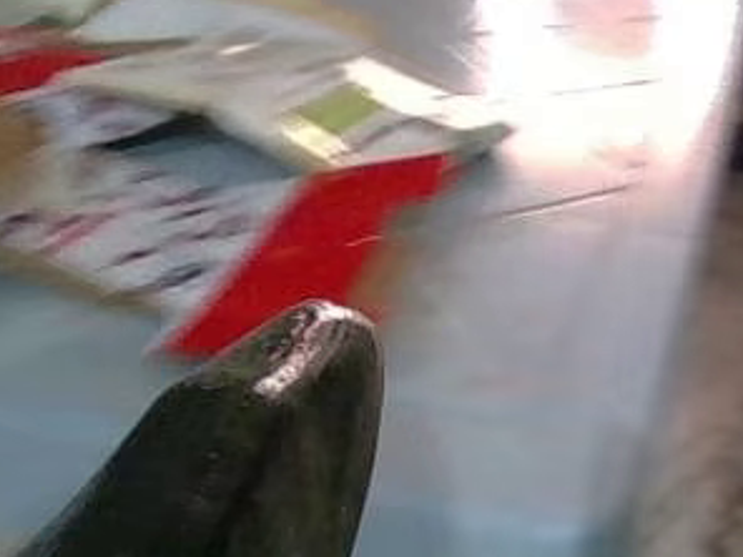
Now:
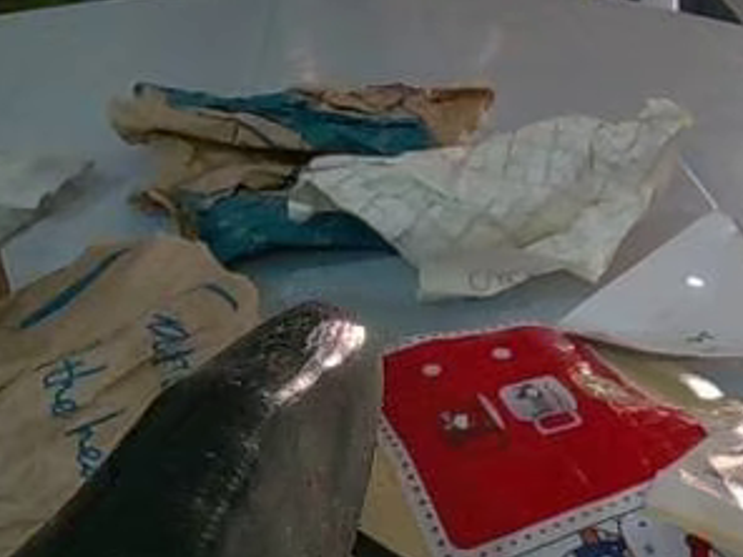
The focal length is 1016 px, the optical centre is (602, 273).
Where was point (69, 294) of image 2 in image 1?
out of view
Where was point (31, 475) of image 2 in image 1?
out of view
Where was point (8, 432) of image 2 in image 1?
out of view
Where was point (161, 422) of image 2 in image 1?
on the gripper
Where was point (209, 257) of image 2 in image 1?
out of view
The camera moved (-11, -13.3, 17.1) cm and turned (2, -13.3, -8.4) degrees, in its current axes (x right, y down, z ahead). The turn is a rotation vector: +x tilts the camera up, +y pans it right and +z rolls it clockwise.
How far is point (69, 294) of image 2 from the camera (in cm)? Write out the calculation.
Same point in image 1: out of view, so can't triangulate
Depth ≈ 24.0 cm
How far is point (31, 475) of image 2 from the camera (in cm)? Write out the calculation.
Same point in image 1: out of view, so can't triangulate
Depth ≈ 20.3 cm
